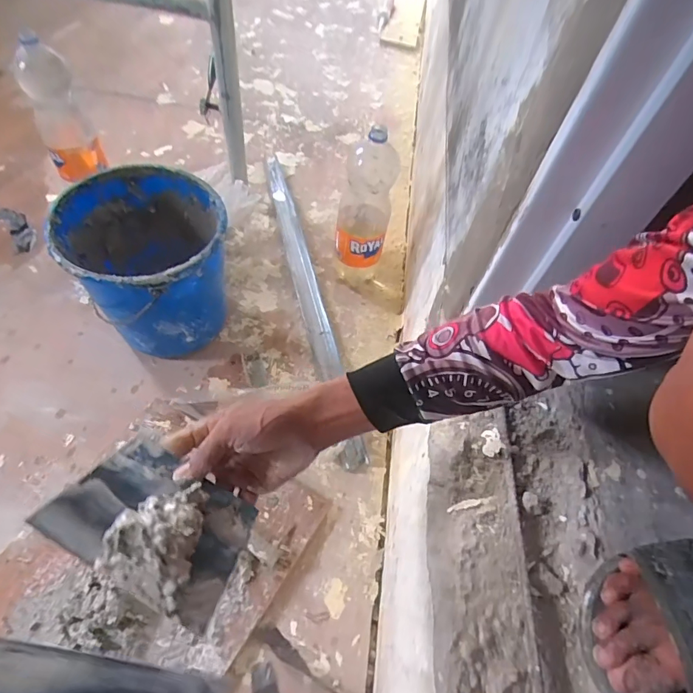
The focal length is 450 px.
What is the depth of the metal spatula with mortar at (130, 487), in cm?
34.0
